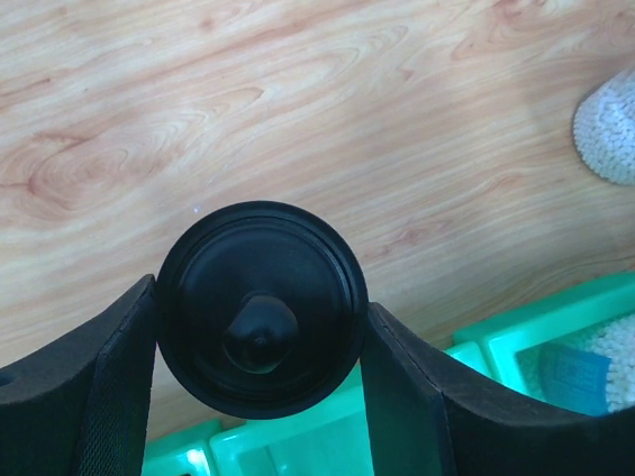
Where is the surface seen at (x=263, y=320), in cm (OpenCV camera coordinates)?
(-1.3, 1.9, 11.2)

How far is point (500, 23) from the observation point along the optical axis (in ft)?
0.985

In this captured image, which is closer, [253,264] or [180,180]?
[253,264]

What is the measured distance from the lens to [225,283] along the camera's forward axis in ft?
0.430

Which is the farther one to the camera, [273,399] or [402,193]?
[402,193]

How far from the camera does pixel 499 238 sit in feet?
0.952

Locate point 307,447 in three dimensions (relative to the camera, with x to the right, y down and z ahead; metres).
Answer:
(-0.006, 0.118, 0.272)

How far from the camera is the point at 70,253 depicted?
27.5 cm

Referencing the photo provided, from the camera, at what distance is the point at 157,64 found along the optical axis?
286 millimetres

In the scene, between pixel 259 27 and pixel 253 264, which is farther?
pixel 259 27

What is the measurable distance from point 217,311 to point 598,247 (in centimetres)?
25.0

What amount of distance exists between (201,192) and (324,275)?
168 millimetres

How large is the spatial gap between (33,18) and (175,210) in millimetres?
150

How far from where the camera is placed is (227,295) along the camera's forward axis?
0.131 m

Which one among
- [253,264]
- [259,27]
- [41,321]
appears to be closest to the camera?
[253,264]

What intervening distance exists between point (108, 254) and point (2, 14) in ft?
0.538

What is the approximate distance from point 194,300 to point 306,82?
0.196 meters

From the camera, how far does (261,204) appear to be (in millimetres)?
135

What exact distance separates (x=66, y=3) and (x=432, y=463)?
323 millimetres

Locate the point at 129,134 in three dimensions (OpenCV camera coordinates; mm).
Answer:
(-112, -62, 282)

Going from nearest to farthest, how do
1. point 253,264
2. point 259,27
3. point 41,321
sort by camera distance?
point 253,264 < point 41,321 < point 259,27

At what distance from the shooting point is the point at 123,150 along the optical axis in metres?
0.281

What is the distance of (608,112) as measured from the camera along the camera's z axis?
0.874 feet
